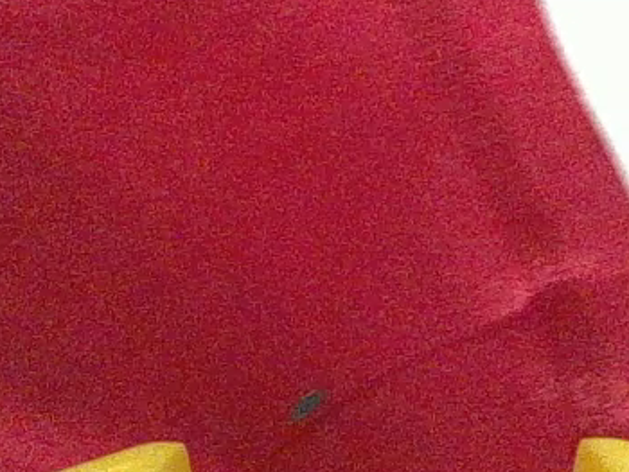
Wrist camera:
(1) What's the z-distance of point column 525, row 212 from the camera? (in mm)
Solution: ~135 mm
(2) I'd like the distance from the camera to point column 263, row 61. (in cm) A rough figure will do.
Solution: ~14 cm
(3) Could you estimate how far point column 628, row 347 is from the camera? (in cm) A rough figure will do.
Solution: ~14 cm
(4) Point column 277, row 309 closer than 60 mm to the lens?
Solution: nope
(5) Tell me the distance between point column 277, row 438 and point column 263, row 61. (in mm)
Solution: ~77 mm
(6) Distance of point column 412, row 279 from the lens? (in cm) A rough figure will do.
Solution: ~14 cm
